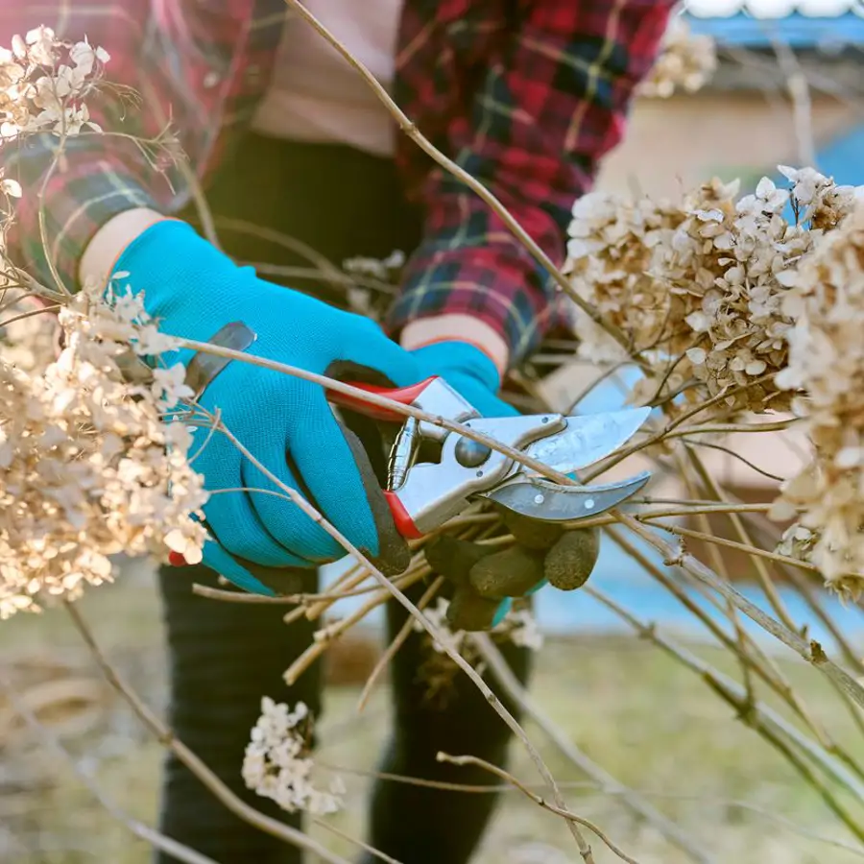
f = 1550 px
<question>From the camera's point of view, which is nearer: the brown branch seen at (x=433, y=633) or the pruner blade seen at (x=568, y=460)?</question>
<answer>the brown branch</answer>
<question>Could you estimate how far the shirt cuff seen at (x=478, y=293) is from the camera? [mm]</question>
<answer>approximately 885 millimetres</answer>
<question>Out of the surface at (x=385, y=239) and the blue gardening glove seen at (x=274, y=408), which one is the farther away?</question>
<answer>the surface at (x=385, y=239)</answer>
